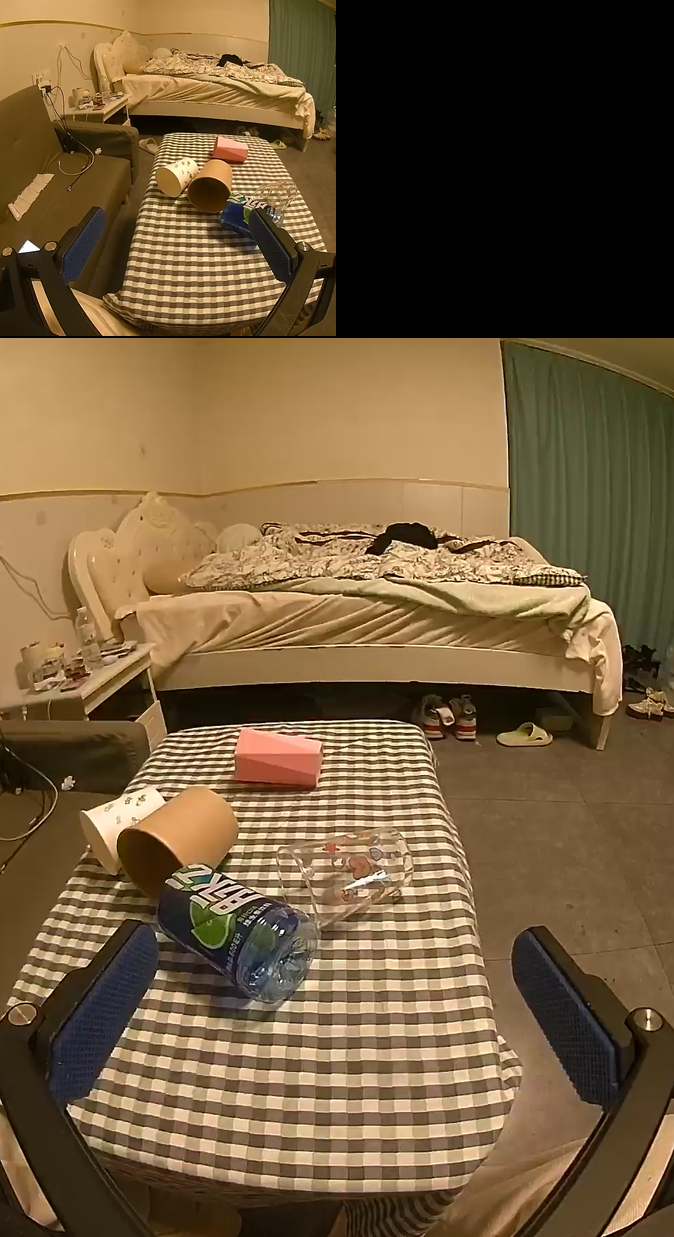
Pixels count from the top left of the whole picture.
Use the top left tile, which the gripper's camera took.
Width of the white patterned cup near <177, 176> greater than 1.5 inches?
Yes.
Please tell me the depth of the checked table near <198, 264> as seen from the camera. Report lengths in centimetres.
The depth is 25.7 centimetres.
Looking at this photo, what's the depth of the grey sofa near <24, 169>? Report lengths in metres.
About 0.641 metres.
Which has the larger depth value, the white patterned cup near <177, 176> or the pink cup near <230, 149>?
My answer is the pink cup.
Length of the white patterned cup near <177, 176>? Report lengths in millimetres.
97 millimetres end to end.
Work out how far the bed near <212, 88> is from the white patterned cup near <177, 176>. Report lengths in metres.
Best guess: 1.256 metres.
